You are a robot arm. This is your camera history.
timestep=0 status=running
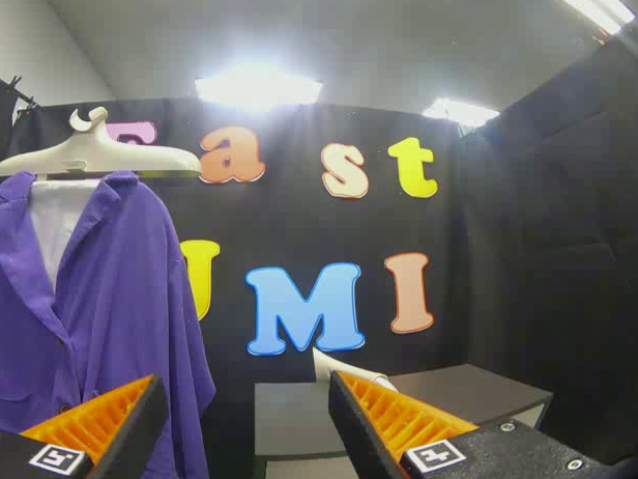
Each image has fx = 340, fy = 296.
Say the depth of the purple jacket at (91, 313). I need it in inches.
13.5
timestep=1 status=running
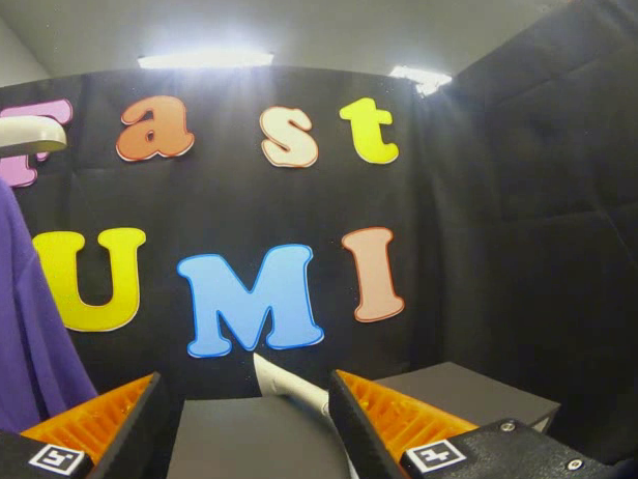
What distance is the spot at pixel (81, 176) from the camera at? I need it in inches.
28.9
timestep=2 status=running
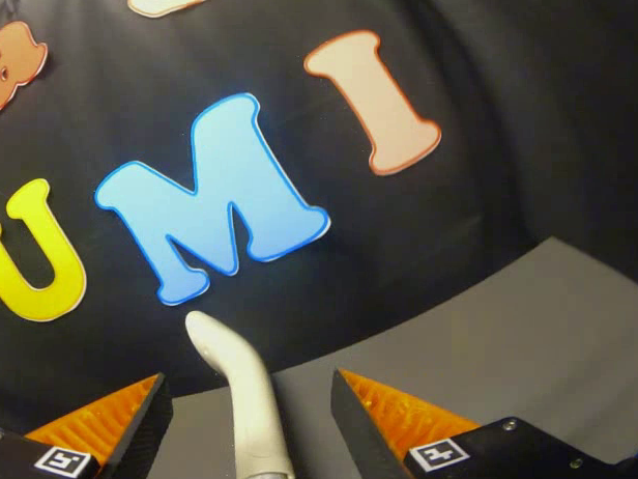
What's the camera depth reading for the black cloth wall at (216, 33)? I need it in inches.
18.6
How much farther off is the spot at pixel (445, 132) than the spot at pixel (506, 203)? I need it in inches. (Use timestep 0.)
10.2
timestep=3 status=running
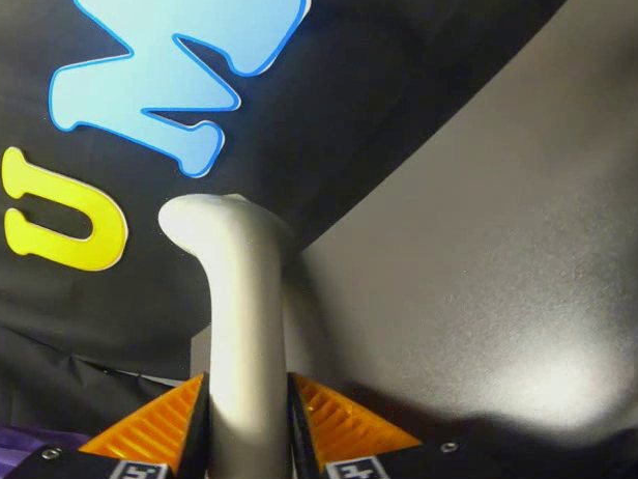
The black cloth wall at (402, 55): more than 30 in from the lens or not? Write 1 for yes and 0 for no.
0
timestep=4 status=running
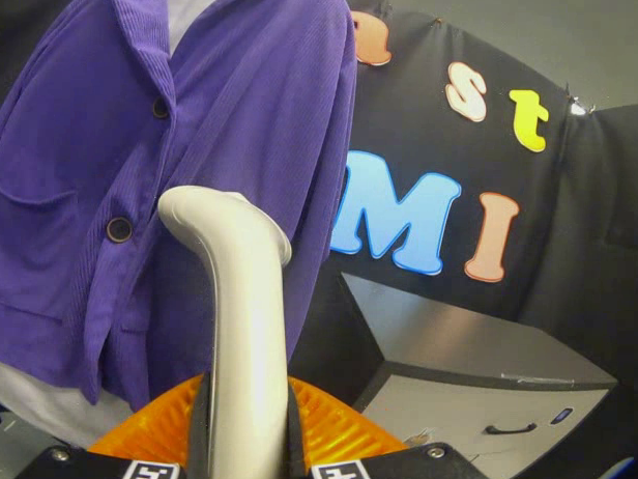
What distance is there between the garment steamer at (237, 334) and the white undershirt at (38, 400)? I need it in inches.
13.3
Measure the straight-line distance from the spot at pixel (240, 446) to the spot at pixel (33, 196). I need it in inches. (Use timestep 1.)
33.7
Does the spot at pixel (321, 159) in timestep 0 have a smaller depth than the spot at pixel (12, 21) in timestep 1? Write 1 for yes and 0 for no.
1
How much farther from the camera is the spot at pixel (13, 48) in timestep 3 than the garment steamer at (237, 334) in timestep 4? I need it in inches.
5.2
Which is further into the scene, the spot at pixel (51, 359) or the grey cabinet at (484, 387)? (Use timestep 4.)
grey cabinet at (484, 387)
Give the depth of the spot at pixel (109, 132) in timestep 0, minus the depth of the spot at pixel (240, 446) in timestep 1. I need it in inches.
22.2
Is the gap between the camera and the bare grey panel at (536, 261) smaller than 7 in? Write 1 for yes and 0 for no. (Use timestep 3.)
1
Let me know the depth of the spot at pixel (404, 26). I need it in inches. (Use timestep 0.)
89.0
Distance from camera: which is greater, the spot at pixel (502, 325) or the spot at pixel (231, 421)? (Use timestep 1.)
spot at pixel (502, 325)
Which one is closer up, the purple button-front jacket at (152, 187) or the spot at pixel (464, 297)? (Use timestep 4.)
purple button-front jacket at (152, 187)
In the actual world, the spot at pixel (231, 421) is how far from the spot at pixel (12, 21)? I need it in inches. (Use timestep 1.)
139.0
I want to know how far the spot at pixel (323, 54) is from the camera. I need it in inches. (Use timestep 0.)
106.4
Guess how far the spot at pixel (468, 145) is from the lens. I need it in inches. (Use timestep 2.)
23.8
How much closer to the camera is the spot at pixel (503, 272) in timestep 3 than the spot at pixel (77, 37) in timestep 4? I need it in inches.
4.0
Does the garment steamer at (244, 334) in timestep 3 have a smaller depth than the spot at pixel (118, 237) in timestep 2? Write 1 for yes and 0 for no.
1
